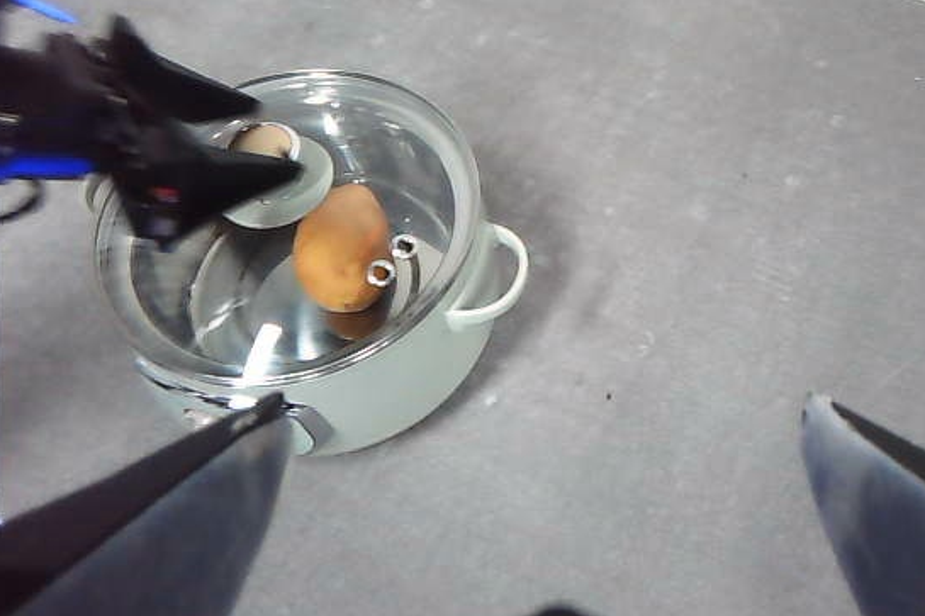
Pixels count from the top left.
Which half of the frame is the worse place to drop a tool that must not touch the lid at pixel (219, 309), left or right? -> left
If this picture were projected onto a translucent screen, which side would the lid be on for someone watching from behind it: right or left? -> right
